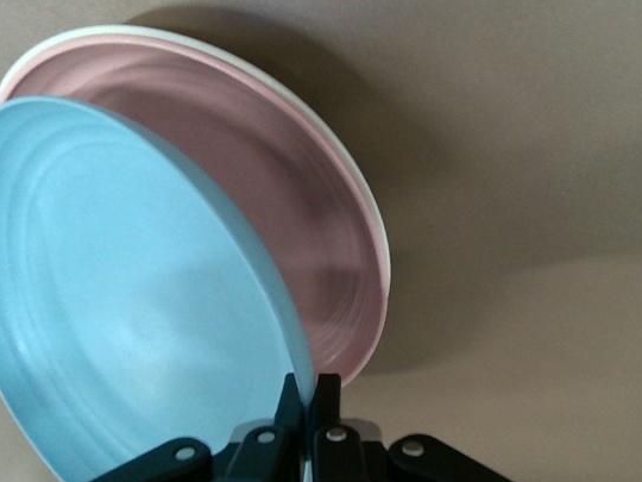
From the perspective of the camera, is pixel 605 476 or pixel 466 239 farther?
pixel 605 476

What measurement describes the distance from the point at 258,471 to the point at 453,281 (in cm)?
13.7

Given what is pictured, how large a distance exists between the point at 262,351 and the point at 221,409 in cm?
4.0

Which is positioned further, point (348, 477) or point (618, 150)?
point (618, 150)

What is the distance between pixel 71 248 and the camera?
18.5 cm

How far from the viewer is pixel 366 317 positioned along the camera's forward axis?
206mm

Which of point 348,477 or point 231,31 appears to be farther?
point 231,31

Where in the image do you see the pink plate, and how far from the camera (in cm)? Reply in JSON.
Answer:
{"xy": [306, 226], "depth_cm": 19.9}

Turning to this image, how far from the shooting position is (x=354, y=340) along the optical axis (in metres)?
0.212

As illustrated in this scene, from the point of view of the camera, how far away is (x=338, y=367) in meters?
0.219

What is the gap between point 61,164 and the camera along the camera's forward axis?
0.164m

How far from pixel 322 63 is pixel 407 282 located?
107 millimetres

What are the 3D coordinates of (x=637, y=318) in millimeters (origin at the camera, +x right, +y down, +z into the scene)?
(139, 34, 194)

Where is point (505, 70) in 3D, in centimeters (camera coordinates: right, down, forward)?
(6.4, -5.9, 15.4)

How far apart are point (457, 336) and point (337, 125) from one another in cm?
12.3

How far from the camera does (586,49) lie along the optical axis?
14.3 centimetres

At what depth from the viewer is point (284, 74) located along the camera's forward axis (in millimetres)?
177

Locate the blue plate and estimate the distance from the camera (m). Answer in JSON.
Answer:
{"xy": [115, 296], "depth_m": 0.189}

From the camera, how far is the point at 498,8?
0.472ft

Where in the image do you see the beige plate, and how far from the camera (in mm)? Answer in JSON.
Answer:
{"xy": [365, 188], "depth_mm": 166}
